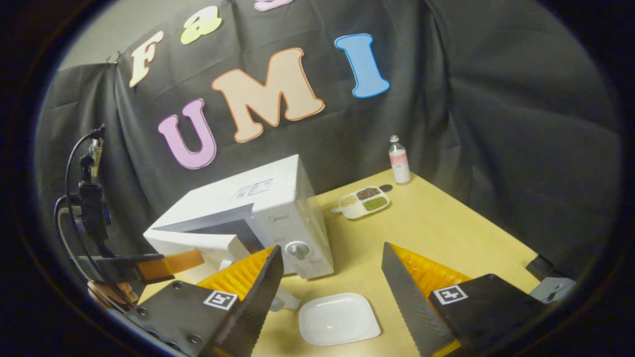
Does the gap between the lens and the small bottle at [399, 160] exceed 100 centimetres?
Options: No | Yes
No
How far is the sectioned tray at [363, 203] from where the picture was taken?
Options: 29 centimetres | 132 centimetres | 13 centimetres | 62 centimetres
62 centimetres
Tell me the distance from the camera to the spot at pixel [485, 238].
Options: 76 centimetres | 47 centimetres | 29 centimetres | 122 centimetres
29 centimetres
